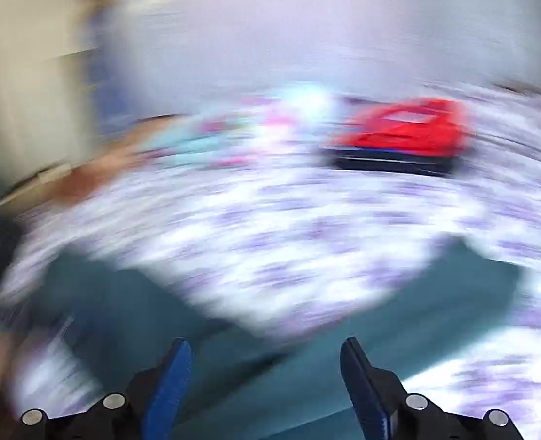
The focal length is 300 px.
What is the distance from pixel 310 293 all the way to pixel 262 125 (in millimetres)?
472

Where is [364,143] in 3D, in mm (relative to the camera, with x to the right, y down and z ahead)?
(162, -137, 492)

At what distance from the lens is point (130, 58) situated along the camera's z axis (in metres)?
1.041

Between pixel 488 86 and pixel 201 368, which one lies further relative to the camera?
pixel 488 86

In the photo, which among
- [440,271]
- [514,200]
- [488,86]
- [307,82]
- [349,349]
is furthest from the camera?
[307,82]

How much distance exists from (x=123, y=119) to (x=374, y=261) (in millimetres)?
1523

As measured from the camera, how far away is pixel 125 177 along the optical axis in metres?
0.748

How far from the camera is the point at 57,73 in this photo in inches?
53.01

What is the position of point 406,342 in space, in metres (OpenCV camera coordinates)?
(0.100, 0.085, 0.186)

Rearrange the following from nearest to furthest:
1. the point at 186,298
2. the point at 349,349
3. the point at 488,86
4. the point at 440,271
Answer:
the point at 349,349 → the point at 440,271 → the point at 186,298 → the point at 488,86

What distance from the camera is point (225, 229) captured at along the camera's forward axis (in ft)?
1.301

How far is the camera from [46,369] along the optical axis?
221 mm

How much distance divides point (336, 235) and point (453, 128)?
341mm

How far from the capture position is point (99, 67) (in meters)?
1.303

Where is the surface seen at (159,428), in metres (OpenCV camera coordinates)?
(-0.033, 0.060, 0.068)

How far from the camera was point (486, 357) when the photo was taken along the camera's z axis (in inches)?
6.13

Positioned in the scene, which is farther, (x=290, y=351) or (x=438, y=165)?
(x=438, y=165)

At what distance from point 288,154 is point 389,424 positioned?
0.594 m

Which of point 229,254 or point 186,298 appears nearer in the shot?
point 186,298

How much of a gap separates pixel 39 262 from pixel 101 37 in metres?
1.411

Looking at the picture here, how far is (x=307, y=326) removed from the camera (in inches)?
8.74

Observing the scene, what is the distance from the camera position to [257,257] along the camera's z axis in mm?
326

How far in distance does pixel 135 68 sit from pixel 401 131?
43.74 inches
